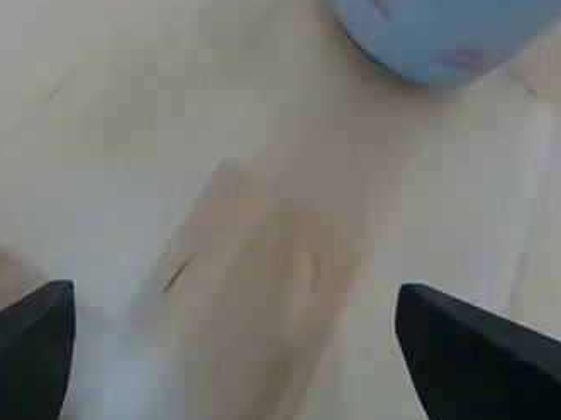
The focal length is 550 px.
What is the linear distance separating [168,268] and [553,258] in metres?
0.119

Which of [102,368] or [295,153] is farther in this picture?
[295,153]

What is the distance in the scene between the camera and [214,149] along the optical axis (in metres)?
0.133

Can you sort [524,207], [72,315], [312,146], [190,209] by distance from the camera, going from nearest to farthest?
[72,315], [190,209], [312,146], [524,207]

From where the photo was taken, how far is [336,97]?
157 millimetres

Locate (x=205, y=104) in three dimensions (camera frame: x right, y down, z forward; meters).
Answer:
(-0.019, -0.027, 0.136)

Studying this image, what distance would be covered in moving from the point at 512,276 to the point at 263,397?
0.085 m

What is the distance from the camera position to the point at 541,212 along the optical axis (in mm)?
181

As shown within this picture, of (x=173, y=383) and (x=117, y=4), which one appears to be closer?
(x=173, y=383)

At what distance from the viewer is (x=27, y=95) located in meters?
0.115

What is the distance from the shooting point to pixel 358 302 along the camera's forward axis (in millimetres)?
139

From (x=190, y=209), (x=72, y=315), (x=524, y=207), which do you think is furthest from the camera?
(x=524, y=207)

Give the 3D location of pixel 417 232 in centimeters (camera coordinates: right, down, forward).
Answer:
(3.6, 0.6, 15.5)

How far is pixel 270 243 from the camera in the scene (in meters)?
0.133

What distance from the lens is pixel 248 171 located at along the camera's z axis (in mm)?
136

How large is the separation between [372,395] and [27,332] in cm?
8.4

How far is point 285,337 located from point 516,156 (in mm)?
102

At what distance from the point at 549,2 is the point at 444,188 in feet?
0.173

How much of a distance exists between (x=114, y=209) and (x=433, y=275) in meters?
0.086

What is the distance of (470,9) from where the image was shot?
0.460 ft

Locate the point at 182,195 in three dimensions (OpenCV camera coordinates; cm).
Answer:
(-2.3, -0.3, 12.5)

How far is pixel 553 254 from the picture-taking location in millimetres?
177

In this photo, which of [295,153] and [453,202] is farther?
[453,202]
